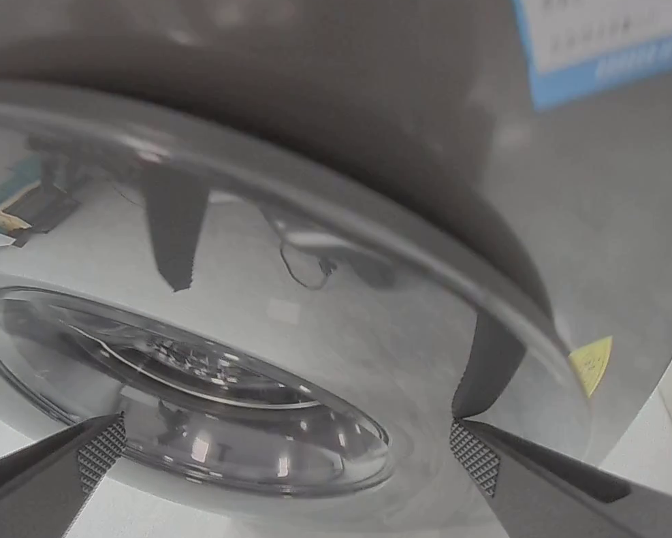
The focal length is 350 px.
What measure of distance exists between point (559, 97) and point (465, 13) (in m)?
0.025

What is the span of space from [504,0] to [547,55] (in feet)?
0.041

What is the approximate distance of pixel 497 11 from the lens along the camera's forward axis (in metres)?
0.048

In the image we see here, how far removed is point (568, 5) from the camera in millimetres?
45

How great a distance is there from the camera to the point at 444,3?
0.047m

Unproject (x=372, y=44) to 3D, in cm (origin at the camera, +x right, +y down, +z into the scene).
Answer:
(0.7, -3.8, 5.4)

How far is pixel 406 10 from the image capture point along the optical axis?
48mm

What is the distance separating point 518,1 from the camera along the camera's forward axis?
4.6 cm

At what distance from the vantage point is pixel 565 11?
1.79 inches

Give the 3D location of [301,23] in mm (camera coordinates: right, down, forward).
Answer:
(-5, -41, 51)

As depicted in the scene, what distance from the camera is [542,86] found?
5.6cm

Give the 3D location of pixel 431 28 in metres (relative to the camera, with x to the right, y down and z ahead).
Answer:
(0.017, -0.039, 0.050)

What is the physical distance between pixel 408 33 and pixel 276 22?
2.2 centimetres

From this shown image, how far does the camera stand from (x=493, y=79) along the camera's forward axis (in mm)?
56

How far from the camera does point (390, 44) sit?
54 mm
